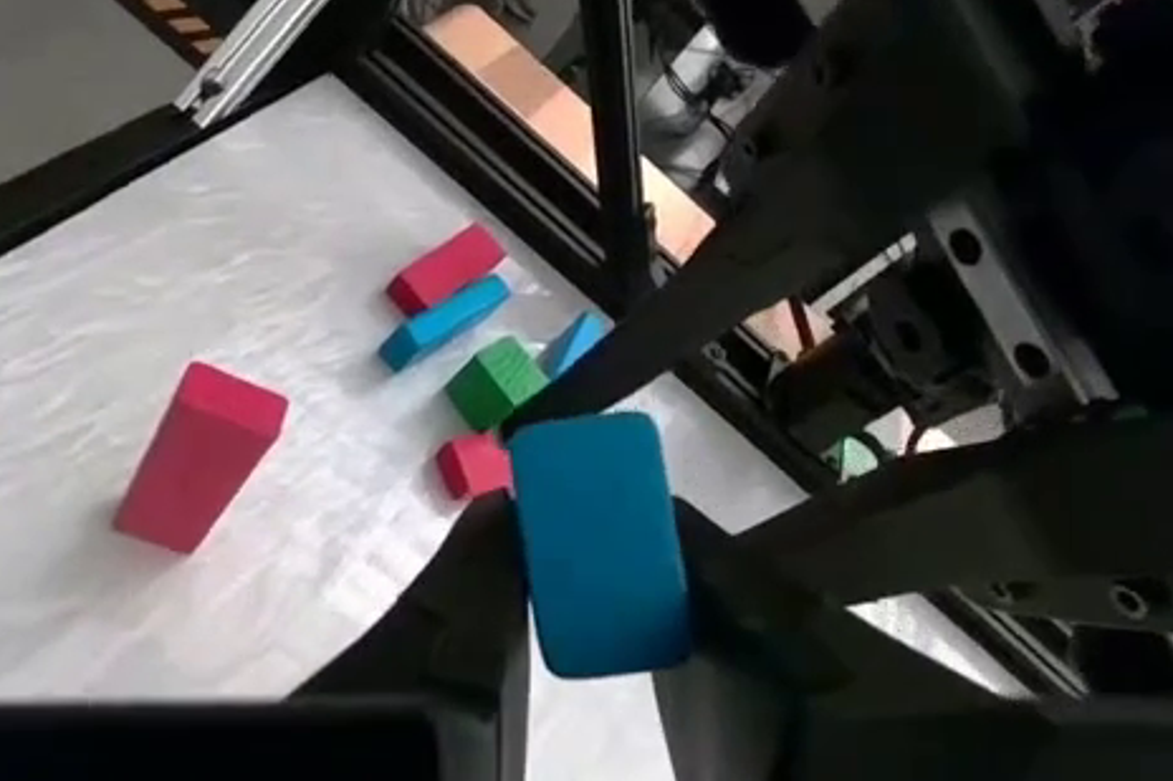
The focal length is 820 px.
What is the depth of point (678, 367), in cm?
50.1
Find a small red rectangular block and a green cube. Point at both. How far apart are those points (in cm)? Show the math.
Small red rectangular block: at (474, 461), depth ≈ 35.7 cm
Green cube: at (501, 377), depth ≈ 37.5 cm
Gap across the image ≈ 3.9 cm
Depth gap = 37.5 − 35.7 = 1.8 cm
Total distance = √(gap across the image² + depth gap²) = √(3.9² + 1.8²) = 4.3 cm
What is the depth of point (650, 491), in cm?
8.4
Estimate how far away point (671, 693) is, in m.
0.09
